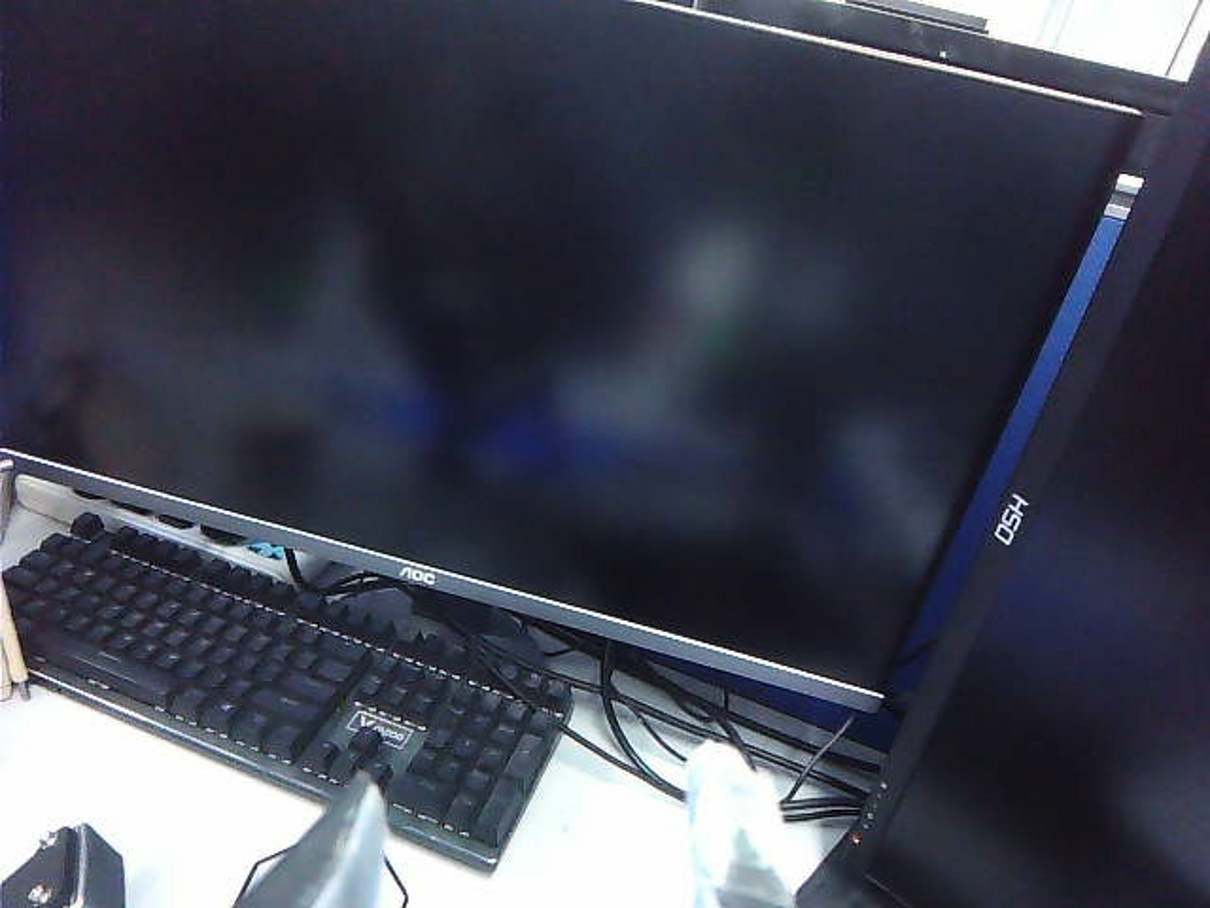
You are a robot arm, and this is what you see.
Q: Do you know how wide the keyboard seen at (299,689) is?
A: 13.6cm
